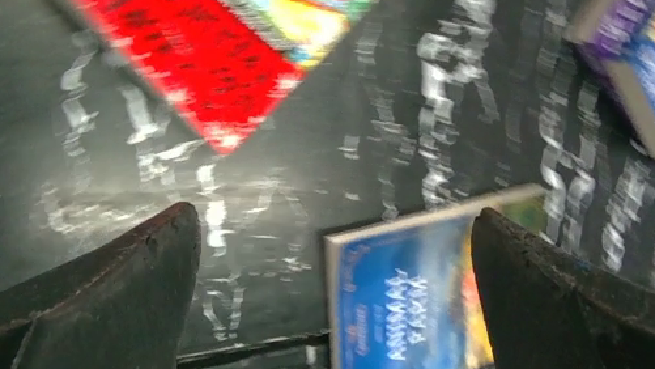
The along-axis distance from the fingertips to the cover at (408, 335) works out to 3.3 inches.
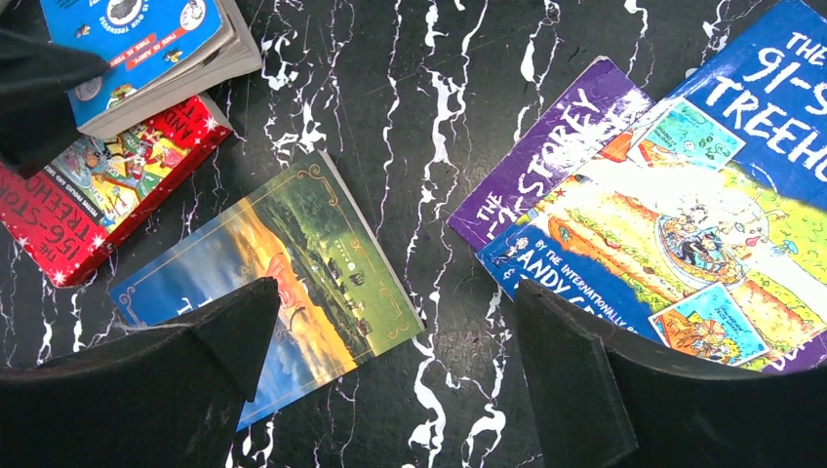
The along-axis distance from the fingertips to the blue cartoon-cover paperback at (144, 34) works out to 8.4 inches.
